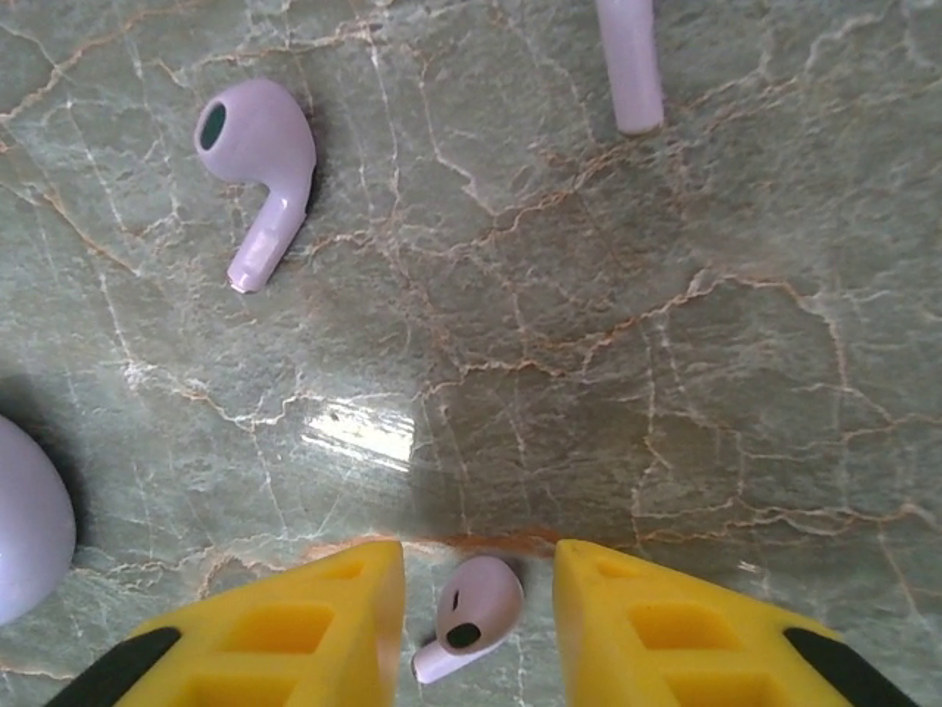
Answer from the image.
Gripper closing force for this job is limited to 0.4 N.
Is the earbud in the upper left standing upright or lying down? It is lying down on the surface.
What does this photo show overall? A wrist camera looks down at a green, marble-patterned surface with pale orange and white veins. Several pale lilac earbuds are spread across it, and a smooth, rounded lilac object is partly visible at the left edge. Yellow gripper fingers come in from the bottom of the view.
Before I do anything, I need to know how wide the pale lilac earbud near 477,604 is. 1 cm
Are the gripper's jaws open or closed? The jaws are open.
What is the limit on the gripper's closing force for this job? The closing force is limited to 0.4 N.
